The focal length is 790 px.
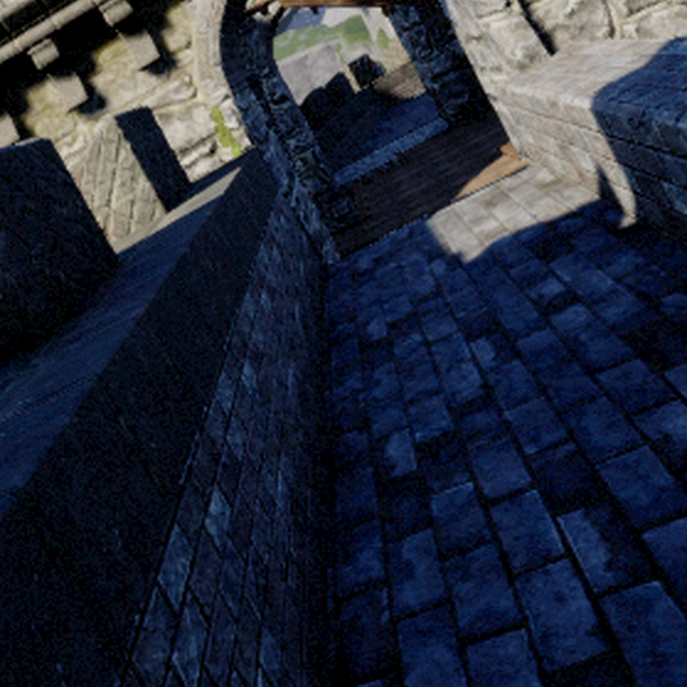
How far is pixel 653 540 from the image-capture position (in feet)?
11.8

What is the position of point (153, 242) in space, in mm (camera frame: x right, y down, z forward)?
(-1296, -683, 5210)

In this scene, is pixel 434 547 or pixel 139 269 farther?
pixel 139 269

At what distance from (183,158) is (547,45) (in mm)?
4252

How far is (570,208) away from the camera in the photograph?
24.5ft

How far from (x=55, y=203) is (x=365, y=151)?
16.4m

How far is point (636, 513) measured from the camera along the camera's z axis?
3750mm

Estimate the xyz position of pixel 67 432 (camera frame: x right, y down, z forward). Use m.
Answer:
(-0.82, 0.26, 2.32)

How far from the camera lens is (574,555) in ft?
12.2

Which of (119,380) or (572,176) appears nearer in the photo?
(119,380)

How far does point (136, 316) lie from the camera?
10.6 ft

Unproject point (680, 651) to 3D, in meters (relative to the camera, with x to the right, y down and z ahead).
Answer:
(1.04, 0.95, 3.10)

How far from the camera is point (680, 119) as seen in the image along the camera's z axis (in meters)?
4.55

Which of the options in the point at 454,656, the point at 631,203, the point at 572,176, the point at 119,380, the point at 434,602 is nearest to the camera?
the point at 119,380

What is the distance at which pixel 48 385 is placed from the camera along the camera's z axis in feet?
9.36

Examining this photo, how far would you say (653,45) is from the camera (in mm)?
6564

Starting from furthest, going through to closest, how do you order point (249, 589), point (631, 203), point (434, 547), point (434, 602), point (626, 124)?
1. point (631, 203)
2. point (626, 124)
3. point (434, 547)
4. point (434, 602)
5. point (249, 589)

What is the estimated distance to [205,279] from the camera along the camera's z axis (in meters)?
4.42

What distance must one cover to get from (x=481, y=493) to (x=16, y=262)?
8.50 ft

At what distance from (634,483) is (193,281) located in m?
2.21

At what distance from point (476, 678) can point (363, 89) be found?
23553 millimetres

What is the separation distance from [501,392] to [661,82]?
7.57 feet

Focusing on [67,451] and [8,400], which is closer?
[67,451]
